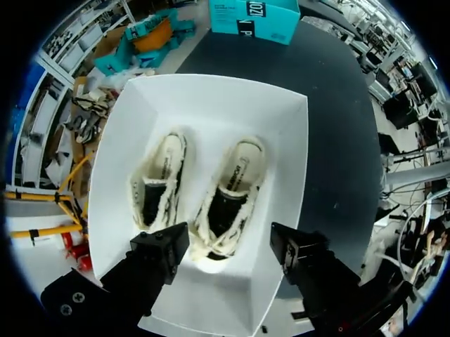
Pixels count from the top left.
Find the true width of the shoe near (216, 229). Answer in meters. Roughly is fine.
About 0.07m across.

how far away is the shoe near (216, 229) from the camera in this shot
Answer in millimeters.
220mm or so.

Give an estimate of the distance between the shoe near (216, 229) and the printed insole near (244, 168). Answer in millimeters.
Best guess: 116mm.

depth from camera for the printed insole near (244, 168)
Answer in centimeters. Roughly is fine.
26cm or so.

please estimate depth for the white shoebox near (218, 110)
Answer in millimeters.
About 265mm from the camera.

